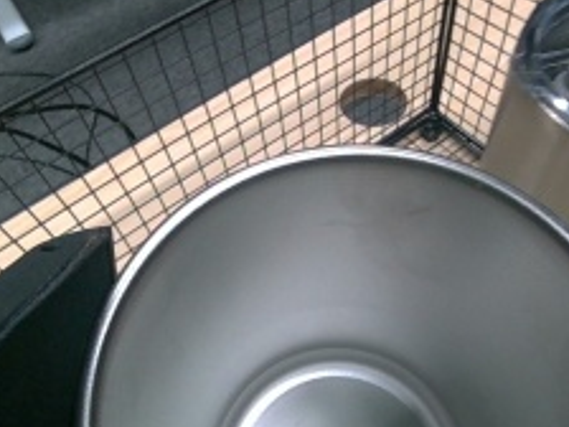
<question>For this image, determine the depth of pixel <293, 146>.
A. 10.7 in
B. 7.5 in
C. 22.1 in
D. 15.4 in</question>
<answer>D. 15.4 in</answer>
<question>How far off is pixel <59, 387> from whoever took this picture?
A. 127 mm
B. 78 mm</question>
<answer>B. 78 mm</answer>
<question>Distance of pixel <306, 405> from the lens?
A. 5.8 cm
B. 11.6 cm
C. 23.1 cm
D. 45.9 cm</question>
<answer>B. 11.6 cm</answer>
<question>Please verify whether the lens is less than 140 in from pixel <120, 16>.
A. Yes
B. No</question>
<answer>A. Yes</answer>
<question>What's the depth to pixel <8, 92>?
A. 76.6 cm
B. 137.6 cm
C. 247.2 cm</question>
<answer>B. 137.6 cm</answer>
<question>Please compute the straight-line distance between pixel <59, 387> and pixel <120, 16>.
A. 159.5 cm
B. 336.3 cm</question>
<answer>A. 159.5 cm</answer>
